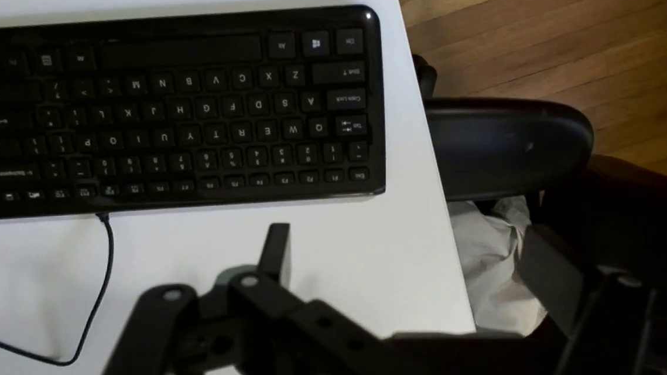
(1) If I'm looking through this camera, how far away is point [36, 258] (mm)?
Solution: 355
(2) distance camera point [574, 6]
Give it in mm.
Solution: 1005
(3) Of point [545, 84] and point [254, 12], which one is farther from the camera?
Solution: point [545, 84]
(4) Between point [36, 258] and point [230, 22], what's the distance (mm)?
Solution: 256
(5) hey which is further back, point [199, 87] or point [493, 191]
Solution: point [493, 191]
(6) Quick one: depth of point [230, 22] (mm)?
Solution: 302
